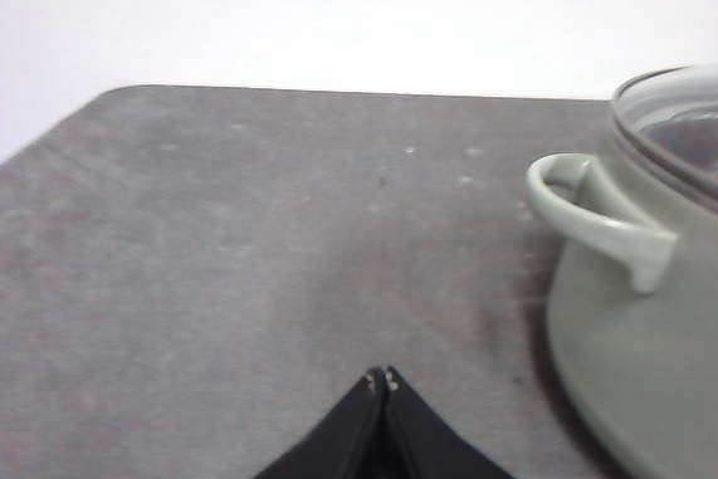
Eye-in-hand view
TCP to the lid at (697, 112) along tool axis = 0.200 metres
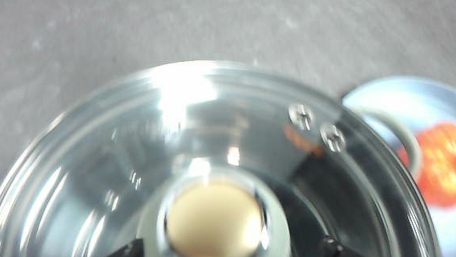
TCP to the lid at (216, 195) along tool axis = 0.020 metres
